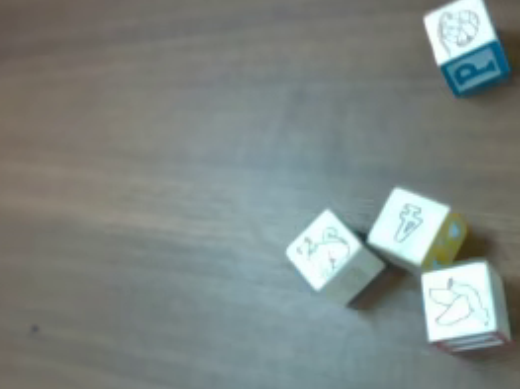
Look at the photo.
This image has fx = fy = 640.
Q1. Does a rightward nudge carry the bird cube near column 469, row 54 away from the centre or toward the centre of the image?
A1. Away from the centre

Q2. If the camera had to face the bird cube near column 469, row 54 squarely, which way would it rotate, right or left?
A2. Right

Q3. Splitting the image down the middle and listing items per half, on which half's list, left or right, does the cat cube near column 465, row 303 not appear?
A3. Left

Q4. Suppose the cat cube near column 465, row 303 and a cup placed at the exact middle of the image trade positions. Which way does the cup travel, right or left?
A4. Right

